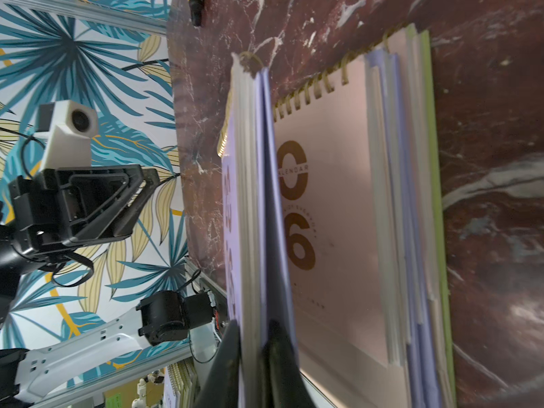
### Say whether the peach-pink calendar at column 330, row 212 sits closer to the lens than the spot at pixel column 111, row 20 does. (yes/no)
yes

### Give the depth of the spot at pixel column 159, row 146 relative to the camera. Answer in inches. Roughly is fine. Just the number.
29

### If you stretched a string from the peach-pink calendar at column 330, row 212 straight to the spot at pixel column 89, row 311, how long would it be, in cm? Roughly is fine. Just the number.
82

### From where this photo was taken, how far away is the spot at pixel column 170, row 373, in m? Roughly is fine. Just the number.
0.73

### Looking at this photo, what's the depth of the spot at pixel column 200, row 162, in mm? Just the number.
531

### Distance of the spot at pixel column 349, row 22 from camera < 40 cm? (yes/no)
yes

